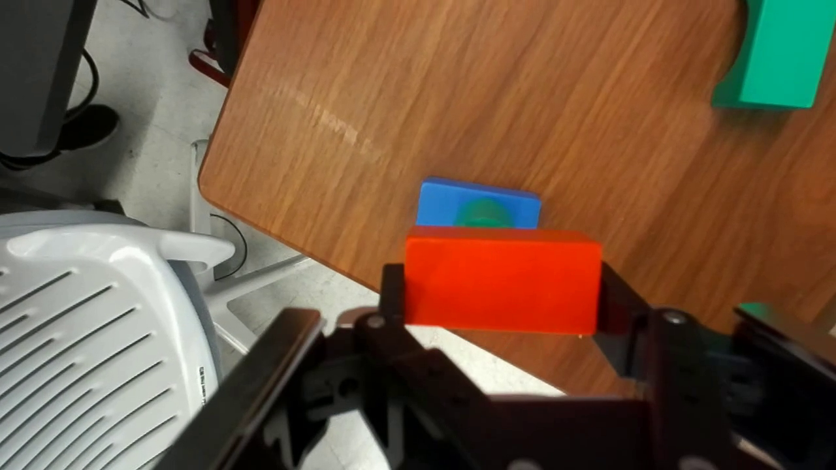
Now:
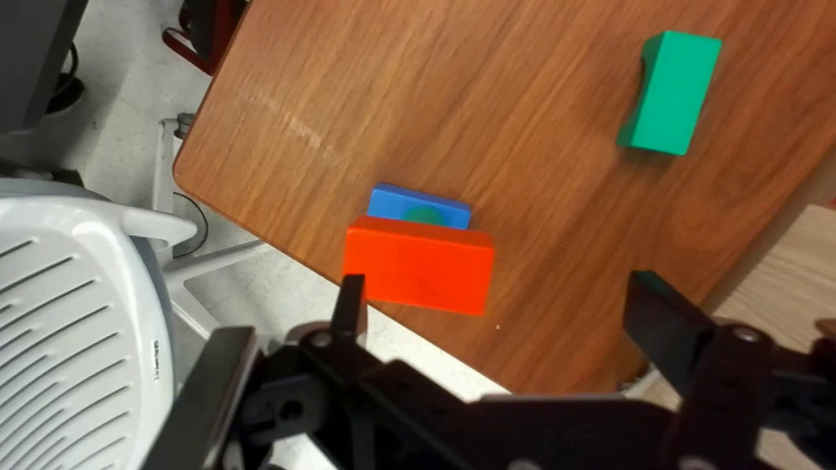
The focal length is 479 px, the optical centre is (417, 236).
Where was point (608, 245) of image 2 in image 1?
[709, 228]
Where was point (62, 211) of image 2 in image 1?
[97, 239]
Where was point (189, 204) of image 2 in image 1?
[226, 225]
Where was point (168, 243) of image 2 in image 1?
[207, 265]
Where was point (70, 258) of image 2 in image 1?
[110, 287]
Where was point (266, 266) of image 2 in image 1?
[307, 282]
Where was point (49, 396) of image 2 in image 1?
[98, 431]
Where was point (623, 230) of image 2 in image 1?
[728, 209]
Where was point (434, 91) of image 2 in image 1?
[484, 64]
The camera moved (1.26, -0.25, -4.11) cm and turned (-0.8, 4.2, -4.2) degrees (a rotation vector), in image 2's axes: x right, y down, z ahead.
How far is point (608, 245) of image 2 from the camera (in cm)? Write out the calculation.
Same point in image 1: (709, 228)
Lens distortion: small
Without the rotation = (709, 228) rotated by (0.8, -4.2, 4.2) degrees = (663, 241)
Disparity in x = 663 − 608 = 55 px
Pixels from centre = 663 − 417 = 246 px
Depth = (focal length × move right − pixels from centre × move ahead) ÷ disparity = (479 × 1.26 − 246 × (-4.11)) ÷ 55 = (603.54 − (-1011.06)) ÷ 55 = 1614.6 ÷ 55 = 29.4 cm
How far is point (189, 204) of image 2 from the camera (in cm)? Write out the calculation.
Same point in image 1: (226, 225)
Lens distortion: small
Without the rotation = (226, 225) rotated by (0.8, -4.2, 4.2) degrees = (186, 202)
Disparity in x = 186 − 189 = -3 px, too small to triangulate
Estimated depth ≈ 111.3 cm
